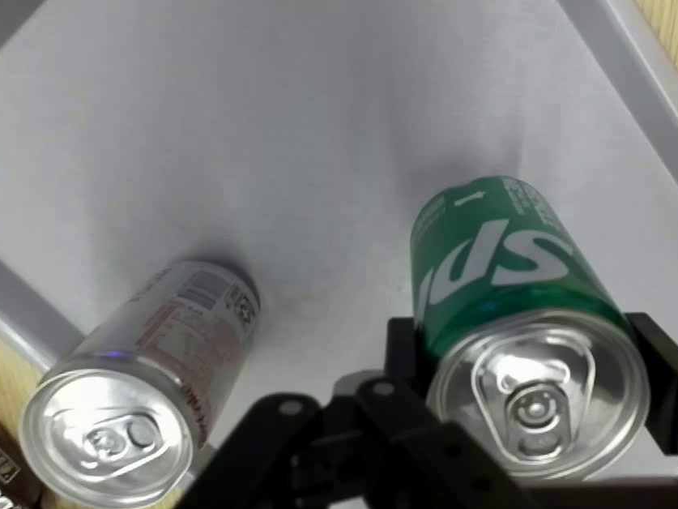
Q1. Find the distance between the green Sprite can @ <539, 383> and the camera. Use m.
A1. 0.140 m

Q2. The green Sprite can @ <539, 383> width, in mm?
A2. 52 mm

